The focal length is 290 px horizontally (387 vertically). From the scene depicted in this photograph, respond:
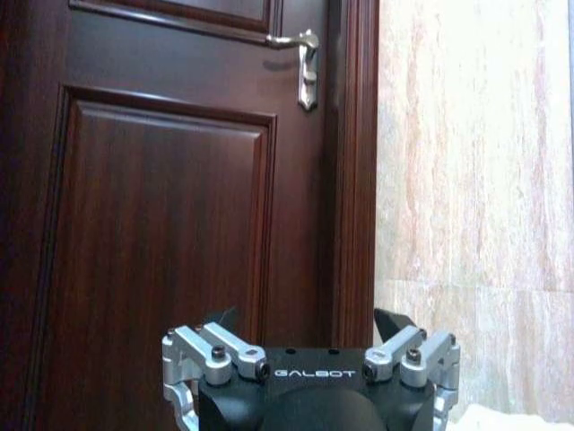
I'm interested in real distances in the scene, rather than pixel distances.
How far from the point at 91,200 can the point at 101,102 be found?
0.150m

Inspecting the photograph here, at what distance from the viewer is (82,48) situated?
1.932ft

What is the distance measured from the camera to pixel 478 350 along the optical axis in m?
0.583

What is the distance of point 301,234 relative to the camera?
25.41 inches

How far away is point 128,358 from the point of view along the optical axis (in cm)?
57.0

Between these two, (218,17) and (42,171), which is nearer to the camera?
(42,171)

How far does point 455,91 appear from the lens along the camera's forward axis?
0.629 m

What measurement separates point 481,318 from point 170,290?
2.065 ft

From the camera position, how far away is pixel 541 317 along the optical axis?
61.5cm

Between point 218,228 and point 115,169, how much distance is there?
221 mm

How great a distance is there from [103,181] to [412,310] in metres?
0.637

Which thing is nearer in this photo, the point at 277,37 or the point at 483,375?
the point at 483,375

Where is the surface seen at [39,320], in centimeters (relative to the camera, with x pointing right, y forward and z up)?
(-47.0, 54.3, -13.8)

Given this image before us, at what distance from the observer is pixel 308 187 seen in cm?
65.5

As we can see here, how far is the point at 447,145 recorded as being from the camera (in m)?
0.615

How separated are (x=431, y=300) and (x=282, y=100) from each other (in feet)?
1.462

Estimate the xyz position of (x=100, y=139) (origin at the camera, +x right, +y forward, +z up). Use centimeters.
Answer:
(-38.2, 58.3, 12.2)

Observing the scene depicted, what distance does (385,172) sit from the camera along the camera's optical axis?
0.584m

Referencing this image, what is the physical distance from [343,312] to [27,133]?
0.651 meters

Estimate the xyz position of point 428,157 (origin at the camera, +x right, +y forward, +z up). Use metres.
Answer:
(0.283, 0.604, 0.098)
